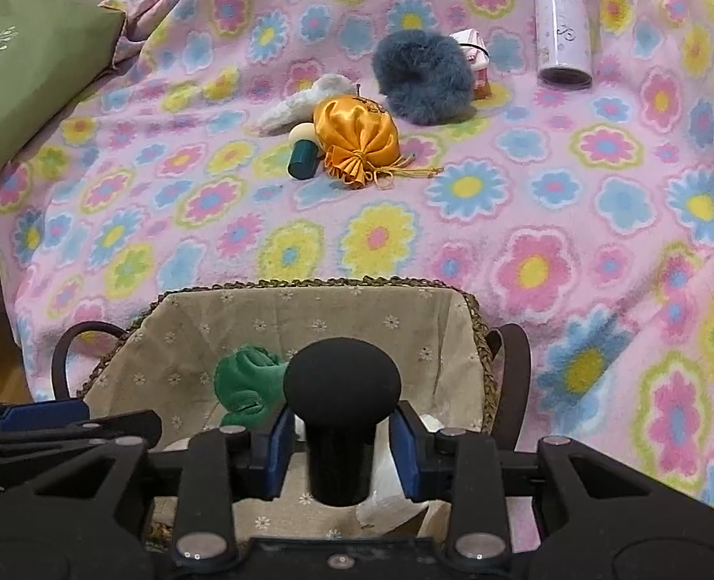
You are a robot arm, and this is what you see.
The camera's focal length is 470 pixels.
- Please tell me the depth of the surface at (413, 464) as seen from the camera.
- 100 mm, roughly.
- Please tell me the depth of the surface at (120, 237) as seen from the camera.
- 425 mm, roughly.
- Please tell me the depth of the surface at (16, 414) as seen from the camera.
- 185 mm, roughly.
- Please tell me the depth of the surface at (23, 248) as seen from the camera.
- 496 mm, roughly.
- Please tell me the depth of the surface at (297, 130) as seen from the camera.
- 436 mm, roughly.
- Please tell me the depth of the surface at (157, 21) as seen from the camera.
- 607 mm, roughly.
